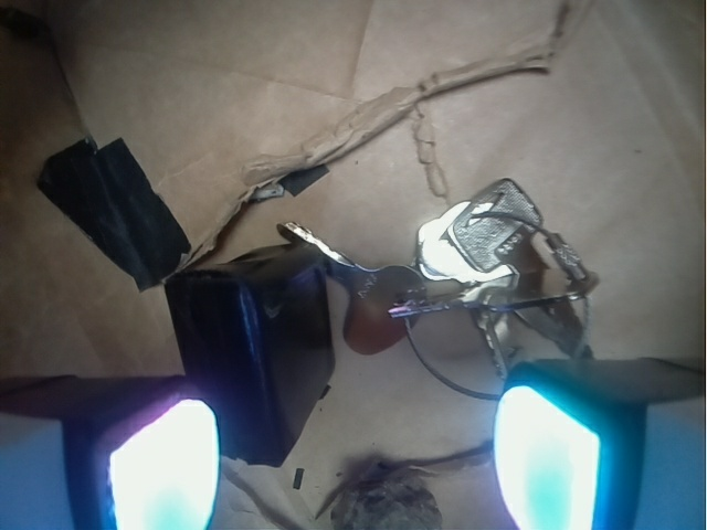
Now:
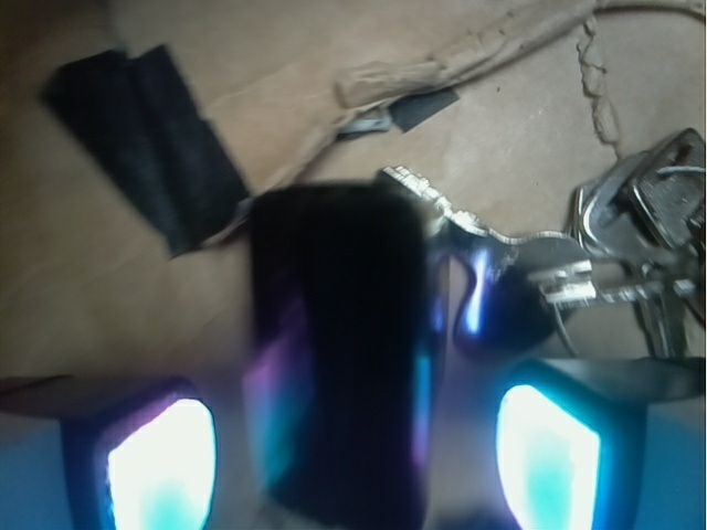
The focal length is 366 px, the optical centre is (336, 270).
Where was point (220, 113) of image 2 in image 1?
[165, 188]
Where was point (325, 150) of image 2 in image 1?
[238, 214]
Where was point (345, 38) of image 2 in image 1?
[247, 130]
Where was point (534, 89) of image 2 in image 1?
[382, 161]
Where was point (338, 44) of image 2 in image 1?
[243, 135]
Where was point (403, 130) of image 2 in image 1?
[293, 195]
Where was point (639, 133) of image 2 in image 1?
[462, 186]
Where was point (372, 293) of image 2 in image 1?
[231, 330]
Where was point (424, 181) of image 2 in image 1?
[308, 232]
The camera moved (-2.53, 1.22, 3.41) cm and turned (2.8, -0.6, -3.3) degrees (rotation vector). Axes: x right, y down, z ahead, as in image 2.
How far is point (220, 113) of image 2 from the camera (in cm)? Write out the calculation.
In image 1: (165, 188)
Lens distortion: small
Corrected for the turn = (165, 188) rotated by (-2.8, 0.6, 3.3) degrees = (176, 198)
Disparity in y = 198 - 113 = 85 px
Pixels from centre = 198 - 270 = -72 px
Depth = (focal length * move down - pixels from centre * move ahead) / disparity = (366 * 1.22 - (-72) * 3.41) / 85 = (446.52 - (-245.52)) / 85 = 692.04 / 85 = 8.1 cm
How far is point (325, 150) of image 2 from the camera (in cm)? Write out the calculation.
In image 1: (238, 214)
Lens distortion: small
Corrected for the turn = (238, 214) rotated by (-2.8, 0.6, 3.3) degrees = (246, 227)
Disparity in x = 246 - 325 = -79 px
Pixels from centre = 246 - 336 = -90 px
Depth = (focal length * move right - pixels from centre * move ahead) / disparity = (366 * (-2.53) - (-90) * 3.41) / (-79) = (-925.98 - (-306.9)) / (-79) = -619.08 / (-79) = 7.8 cm
